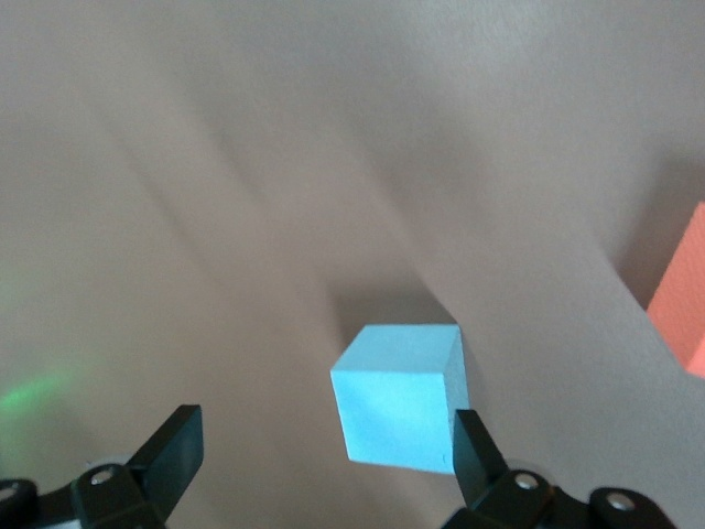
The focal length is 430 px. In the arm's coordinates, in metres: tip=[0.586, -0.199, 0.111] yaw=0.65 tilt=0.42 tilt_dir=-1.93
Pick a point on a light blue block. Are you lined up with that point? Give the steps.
Light blue block: at (400, 386)
Where the gripper would land: (404, 315)
Gap right in the image ≈ 0.013 m
Gap up in the image ≈ -0.013 m
Image right, in the arm's axes = (cos(yaw), sin(yaw)) = (cos(0.65), sin(0.65)) = (0.796, 0.605)
Image up, in the arm's axes = (-sin(yaw), cos(yaw)) = (-0.605, 0.796)
Move = gap right × image right + gap up × image up = 0.013 × (0.796, 0.605) + (-0.013) × (-0.605, 0.796) = (0.018, -0.002) m
New position = tip + move = (0.586, -0.199) + (0.018, -0.002) = (0.604, -0.201) m
Distance to move = √(0.018² + (-0.002)²) = 0.018 m
Lined up (within 0.02 m)? 0.018 < 0.02, so yes
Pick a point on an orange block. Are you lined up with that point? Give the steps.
Orange block: at (676, 308)
Where the gripper would land: (404, 315)
Gap right in the image ≈ 0.130 m
Gap up in the image ≈ 0.034 m
Image right, in the arm's axes = (cos(yaw), sin(yaw)) = (cos(0.65), sin(0.65)) = (0.796, 0.605)
Image up, in the arm's axes = (-sin(yaw), cos(yaw)) = (-0.605, 0.796)
Move = gap right × image right + gap up × image up = 0.130 × (0.796, 0.605) + 0.034 × (-0.605, 0.796) = (0.083, 0.106) m
New position = tip + move = (0.586, -0.199) + (0.083, 0.106) = (0.669, -0.093) m
Distance to move = √(0.083² + 0.106²) = 0.135 m
Lined up (within 0.02 m)? 0.135 ≥ 0.02, so no
